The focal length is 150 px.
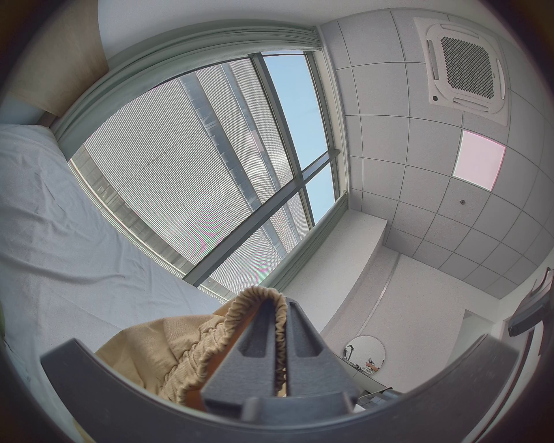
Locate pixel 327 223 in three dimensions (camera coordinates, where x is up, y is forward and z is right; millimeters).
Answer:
(-29, 2338, 825)

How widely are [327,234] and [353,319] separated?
59.34 inches

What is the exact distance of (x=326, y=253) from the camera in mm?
2269

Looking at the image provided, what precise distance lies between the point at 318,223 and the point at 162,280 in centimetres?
202.5

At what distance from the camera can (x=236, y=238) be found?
141.6cm

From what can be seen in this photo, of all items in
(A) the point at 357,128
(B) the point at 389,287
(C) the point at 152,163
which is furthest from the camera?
(B) the point at 389,287

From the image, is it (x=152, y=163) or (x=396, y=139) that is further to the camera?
(x=396, y=139)

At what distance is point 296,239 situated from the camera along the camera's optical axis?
2.150 metres

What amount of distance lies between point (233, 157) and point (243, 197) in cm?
40.1

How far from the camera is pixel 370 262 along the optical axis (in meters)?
2.172

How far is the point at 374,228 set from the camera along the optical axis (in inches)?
89.76

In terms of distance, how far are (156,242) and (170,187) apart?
0.439 m

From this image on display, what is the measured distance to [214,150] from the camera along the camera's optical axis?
1.077m

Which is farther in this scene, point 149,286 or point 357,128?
point 357,128

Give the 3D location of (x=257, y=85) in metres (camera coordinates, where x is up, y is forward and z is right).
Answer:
(1.277, 1.093, -0.183)

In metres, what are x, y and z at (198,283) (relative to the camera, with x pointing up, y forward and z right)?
(-0.568, 1.210, -0.719)

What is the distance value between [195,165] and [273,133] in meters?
0.867

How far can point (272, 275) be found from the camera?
5.962 ft

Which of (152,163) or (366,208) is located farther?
(366,208)

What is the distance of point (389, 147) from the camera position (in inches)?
58.82

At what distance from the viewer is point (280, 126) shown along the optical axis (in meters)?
1.384

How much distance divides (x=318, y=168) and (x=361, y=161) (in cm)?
71.9

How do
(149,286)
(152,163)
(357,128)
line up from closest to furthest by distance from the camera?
1. (149,286)
2. (152,163)
3. (357,128)
